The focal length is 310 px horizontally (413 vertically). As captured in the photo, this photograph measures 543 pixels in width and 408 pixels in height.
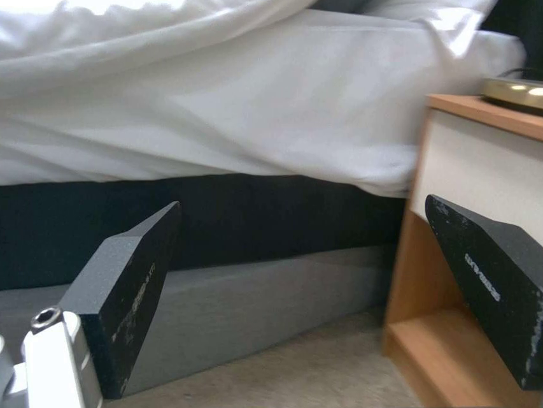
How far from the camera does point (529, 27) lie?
635 mm

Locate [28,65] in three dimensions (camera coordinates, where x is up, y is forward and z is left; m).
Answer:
(0.111, 0.335, 0.260)

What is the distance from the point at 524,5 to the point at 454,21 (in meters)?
0.23

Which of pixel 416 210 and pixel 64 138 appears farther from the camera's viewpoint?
pixel 416 210

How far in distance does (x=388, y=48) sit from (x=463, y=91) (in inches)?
7.67

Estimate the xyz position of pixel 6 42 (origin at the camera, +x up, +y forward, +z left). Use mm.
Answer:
(125, 325, 274)

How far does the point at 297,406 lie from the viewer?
0.57m

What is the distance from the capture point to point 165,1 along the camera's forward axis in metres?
0.35

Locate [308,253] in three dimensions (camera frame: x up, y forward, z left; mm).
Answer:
(-72, 605, -72)

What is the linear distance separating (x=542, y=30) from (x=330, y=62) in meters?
0.53

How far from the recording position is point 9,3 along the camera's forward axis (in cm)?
32.1

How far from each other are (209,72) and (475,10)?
0.51 m

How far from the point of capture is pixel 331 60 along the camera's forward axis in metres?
0.46

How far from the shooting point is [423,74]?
0.53 m

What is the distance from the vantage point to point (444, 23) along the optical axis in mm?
531

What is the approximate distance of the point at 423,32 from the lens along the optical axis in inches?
20.24

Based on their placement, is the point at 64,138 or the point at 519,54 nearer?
the point at 64,138

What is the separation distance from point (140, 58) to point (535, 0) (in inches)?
30.24

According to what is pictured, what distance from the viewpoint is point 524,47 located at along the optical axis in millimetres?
631

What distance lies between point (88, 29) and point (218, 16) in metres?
0.14

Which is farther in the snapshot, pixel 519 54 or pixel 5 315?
pixel 519 54
